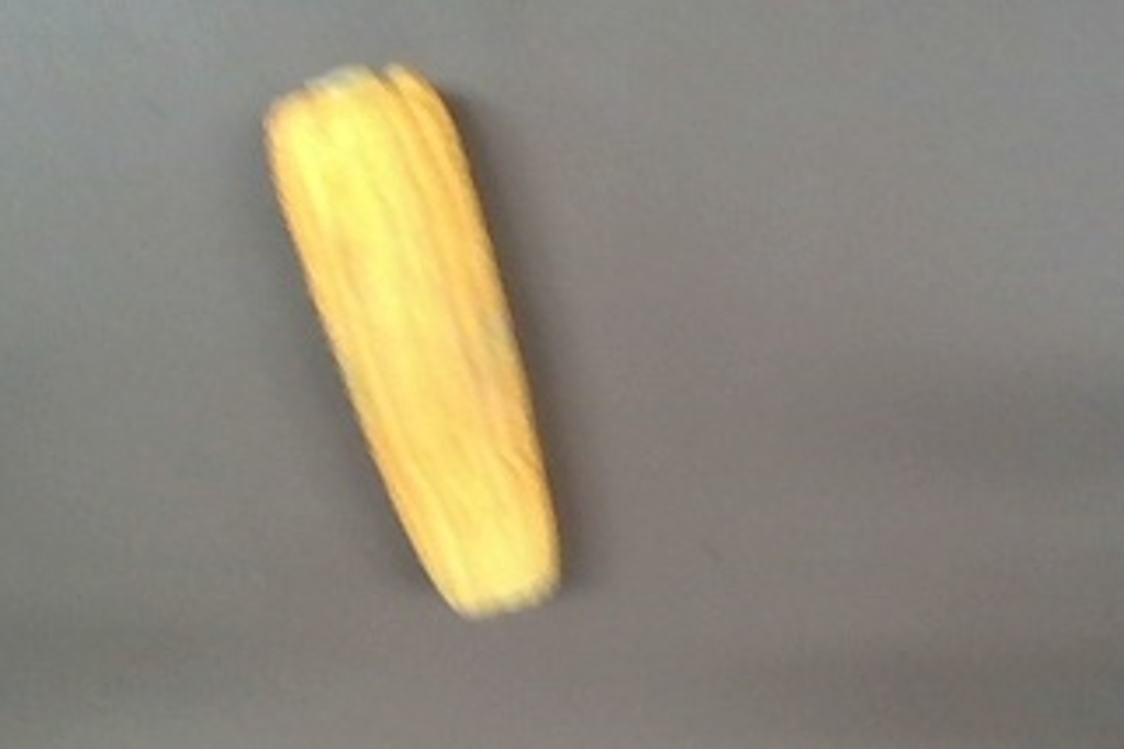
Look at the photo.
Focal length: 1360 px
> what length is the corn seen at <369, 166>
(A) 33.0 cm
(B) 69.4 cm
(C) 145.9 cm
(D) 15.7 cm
D
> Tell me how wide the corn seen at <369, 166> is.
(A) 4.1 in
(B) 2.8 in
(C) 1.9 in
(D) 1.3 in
C
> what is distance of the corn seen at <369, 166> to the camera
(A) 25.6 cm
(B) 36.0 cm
B
